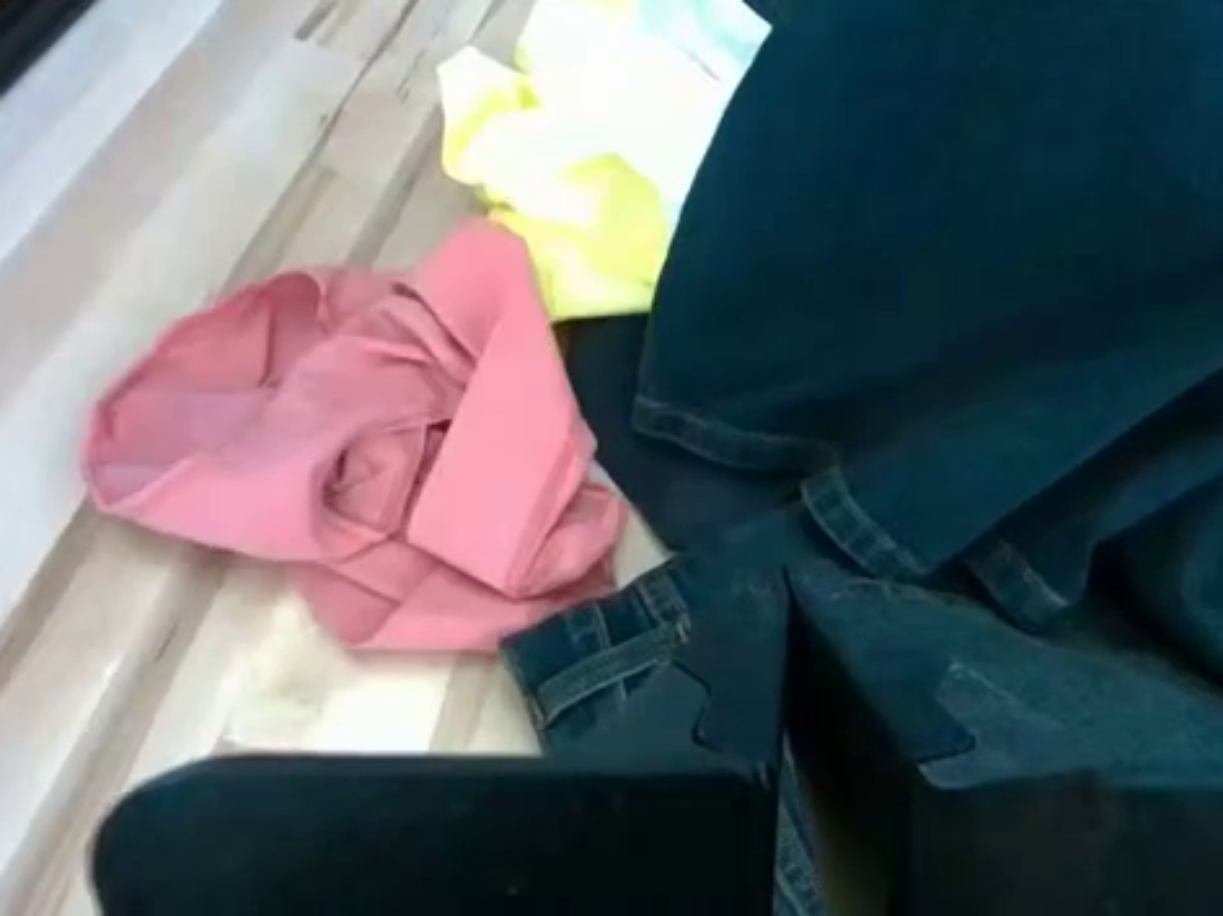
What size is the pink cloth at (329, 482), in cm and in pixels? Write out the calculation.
Real size ~ 15.4 cm
Opposite edges: (182, 538), (569, 392)
Size in pixels = sqrt((569 - 182)**2 + (538 - 392)**2) = 414 px
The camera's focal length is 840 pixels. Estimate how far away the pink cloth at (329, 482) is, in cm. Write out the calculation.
Distance from the camera = focal length * real size / size in pixels = 840 * 15.4 / 414 = 31.2 cm
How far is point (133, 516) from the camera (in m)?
0.304
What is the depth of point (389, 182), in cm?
43.2
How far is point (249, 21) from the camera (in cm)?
46.1
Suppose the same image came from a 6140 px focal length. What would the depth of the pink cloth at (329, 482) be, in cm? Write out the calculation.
Distance from the camera = focal length * real size / size in pixels = 6140 * 15.4 / 414 = 228.4 cm
